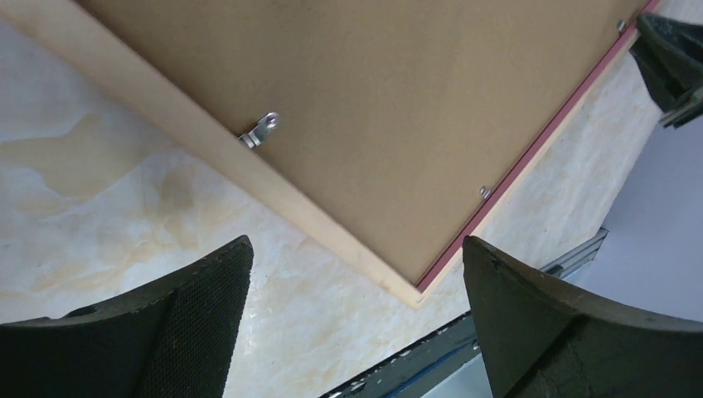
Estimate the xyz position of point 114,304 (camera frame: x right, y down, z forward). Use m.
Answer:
(-0.055, 0.024, 0.080)

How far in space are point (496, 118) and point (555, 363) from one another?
0.228m

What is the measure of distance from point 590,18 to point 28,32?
0.362 metres

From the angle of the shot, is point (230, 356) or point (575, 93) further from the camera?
point (575, 93)

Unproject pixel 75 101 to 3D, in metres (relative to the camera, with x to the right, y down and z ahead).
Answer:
(-0.096, -0.033, 0.120)

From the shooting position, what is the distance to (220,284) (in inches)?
4.43

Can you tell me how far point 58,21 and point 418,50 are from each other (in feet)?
0.512

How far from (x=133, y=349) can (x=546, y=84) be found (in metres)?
0.329

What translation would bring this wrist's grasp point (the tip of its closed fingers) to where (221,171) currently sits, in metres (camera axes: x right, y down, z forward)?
(-0.062, -0.032, 0.013)

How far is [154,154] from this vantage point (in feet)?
0.468

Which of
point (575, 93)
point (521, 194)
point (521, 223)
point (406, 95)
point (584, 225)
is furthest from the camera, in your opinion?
point (584, 225)

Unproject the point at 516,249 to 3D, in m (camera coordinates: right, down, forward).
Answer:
(0.202, 0.064, 0.455)

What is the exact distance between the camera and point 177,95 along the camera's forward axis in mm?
136

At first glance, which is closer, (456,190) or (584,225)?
(456,190)

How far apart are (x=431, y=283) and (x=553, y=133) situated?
18.1 centimetres

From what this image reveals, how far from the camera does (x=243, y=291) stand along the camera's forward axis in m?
0.137

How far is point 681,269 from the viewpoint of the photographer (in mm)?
663

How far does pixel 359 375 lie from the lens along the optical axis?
347mm

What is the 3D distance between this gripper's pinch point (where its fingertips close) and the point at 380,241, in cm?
11.3

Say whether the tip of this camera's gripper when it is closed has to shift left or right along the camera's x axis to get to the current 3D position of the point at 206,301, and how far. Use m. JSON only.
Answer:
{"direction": "left", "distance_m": 0.044}

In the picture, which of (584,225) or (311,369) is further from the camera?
(584,225)

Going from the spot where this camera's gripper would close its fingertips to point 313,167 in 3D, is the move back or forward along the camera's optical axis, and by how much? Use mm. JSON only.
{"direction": "forward", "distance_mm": 43}

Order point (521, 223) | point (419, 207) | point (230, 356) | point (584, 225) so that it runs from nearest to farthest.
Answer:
point (230, 356)
point (419, 207)
point (521, 223)
point (584, 225)

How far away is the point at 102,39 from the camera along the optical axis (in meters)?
0.115

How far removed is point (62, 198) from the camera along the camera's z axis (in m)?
0.130

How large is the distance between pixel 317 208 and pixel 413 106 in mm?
83

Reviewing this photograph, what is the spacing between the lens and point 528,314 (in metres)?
0.091
